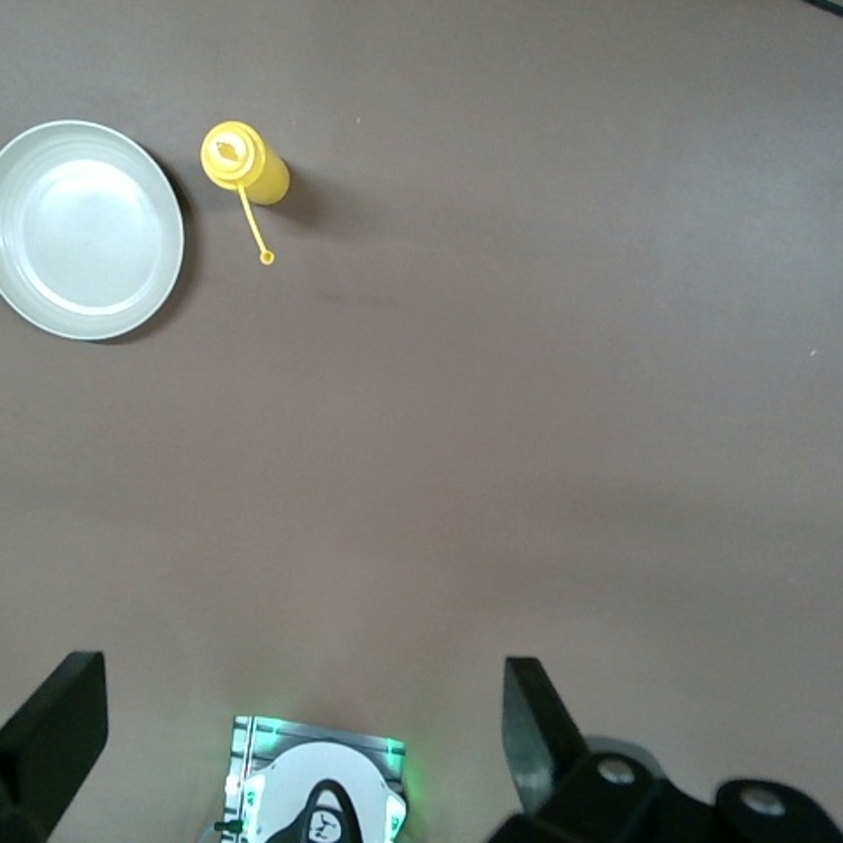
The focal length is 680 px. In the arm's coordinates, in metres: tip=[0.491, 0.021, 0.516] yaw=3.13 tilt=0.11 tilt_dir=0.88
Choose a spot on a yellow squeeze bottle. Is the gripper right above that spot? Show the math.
Yellow squeeze bottle: pixel (239, 162)
Going straight down, the gripper lands at: (374, 380)
Offset right in the picture: about -0.092 m
Offset up in the picture: about 0.180 m
Picture right, in the arm's axes = (cos(yaw), sin(yaw)) = (cos(3.13), sin(3.13)) = (-1.000, 0.012)
Picture up, in the arm's axes = (-sin(yaw), cos(yaw)) = (-0.012, -1.000)
Move = offset right * picture right + offset up * picture up = -0.092 * (-1.000, 0.012) + 0.180 * (-0.012, -1.000) = (0.090, -0.181) m
New position = tip + move = (0.491, 0.021) + (0.090, -0.181) = (0.581, -0.160) m
Length of the move = sqrt(0.090^2 + (-0.181)^2) = 0.202 m
Lined up (within 0.02 m)? 0.202 >= 0.02, so no
